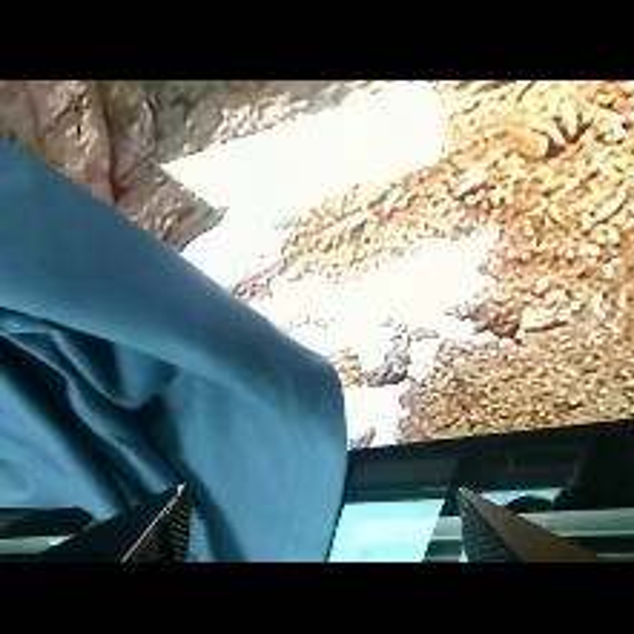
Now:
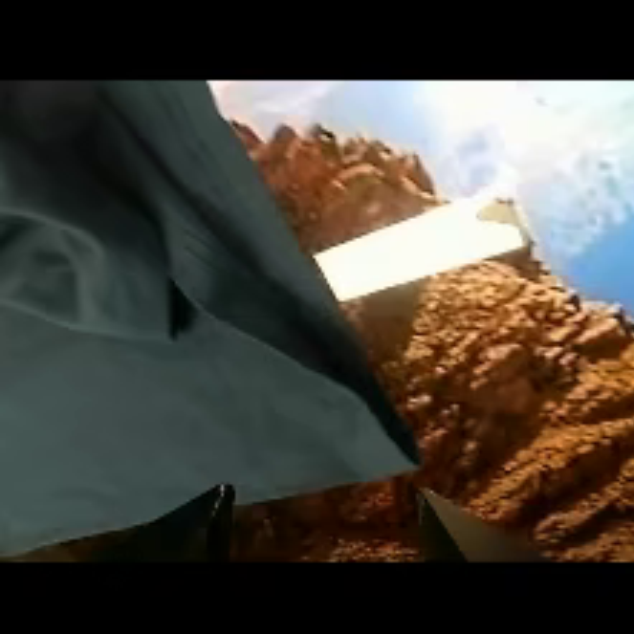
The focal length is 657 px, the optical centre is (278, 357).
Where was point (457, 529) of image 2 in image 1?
on the gripper
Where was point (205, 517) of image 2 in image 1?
on the gripper
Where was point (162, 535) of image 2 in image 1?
on the gripper
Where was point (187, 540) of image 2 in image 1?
on the gripper
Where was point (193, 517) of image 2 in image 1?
on the gripper
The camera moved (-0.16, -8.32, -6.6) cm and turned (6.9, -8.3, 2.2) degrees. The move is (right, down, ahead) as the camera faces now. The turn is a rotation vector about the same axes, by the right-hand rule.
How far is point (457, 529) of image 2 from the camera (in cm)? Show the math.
Match in image 1: it moves with the camera, so can't triangulate
Depth by eye ≈ 15.9 cm
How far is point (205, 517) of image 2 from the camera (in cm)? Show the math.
Match in image 1: it moves with the camera, so can't triangulate
Depth by eye ≈ 16.9 cm
